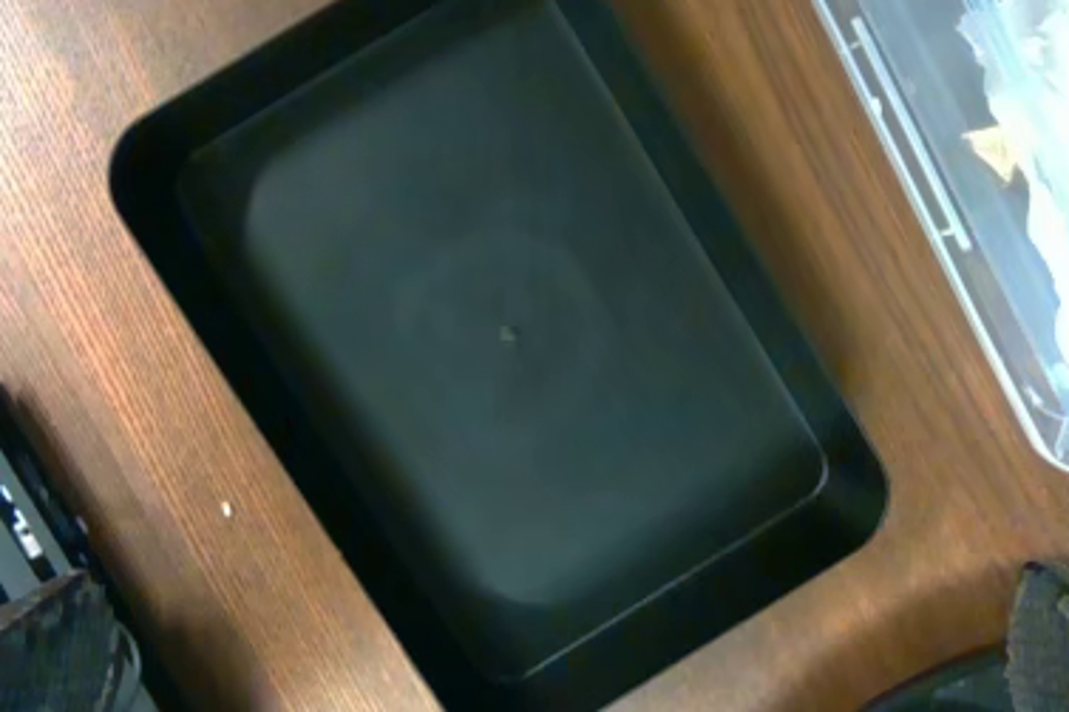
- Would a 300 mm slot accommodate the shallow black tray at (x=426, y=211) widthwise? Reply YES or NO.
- YES
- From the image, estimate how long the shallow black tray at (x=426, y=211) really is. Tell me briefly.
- I'd say 284 mm.
